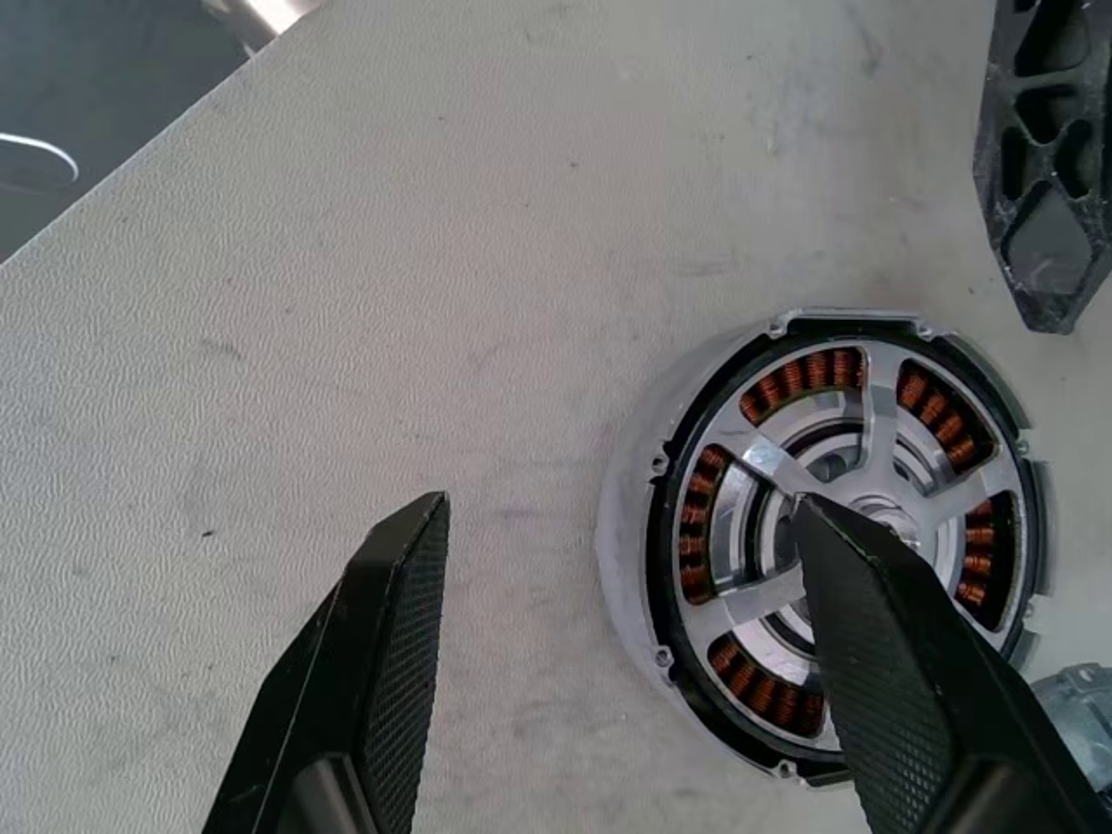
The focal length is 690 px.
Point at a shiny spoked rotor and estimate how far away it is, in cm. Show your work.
Location: (871, 412)
Edges: (634, 658), (1011, 399)
Size in the image = sqrt((1011 - 634)**2 + (658 - 399)**2) = 457 px
Actual size ~ 9.3 cm
Distance = focal length * actual size / size in the image = 690 * 9.3 / 457 = 14.0 cm
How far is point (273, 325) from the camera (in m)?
0.14
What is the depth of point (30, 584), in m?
0.12
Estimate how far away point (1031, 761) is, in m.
0.06
